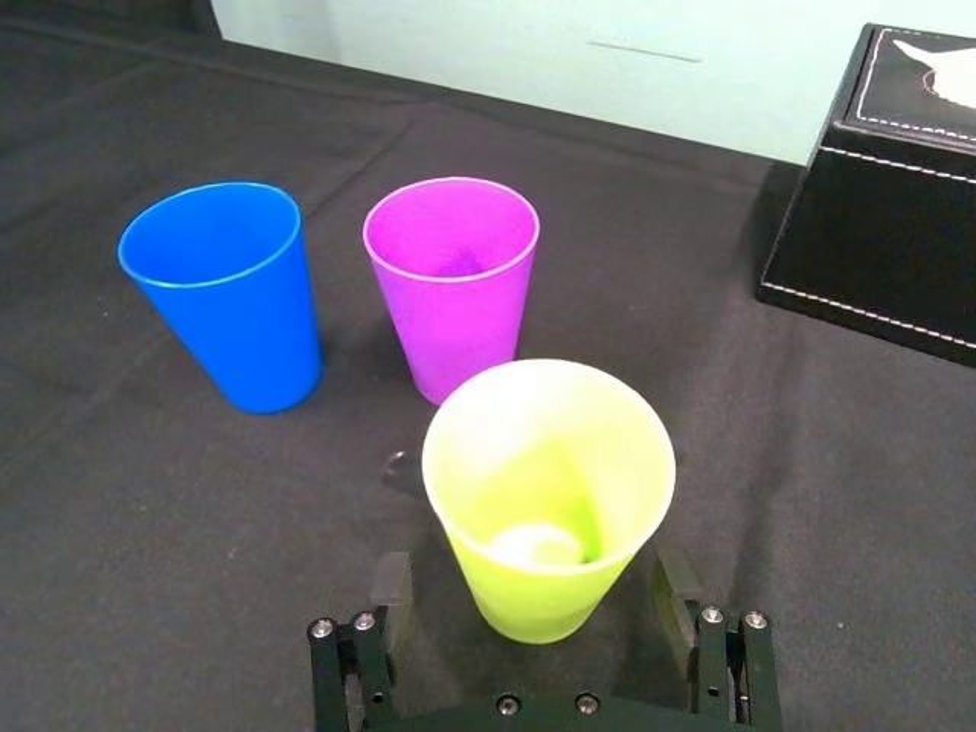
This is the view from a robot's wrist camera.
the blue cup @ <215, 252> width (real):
6 cm
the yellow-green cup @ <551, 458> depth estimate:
20 cm
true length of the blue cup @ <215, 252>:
9 cm
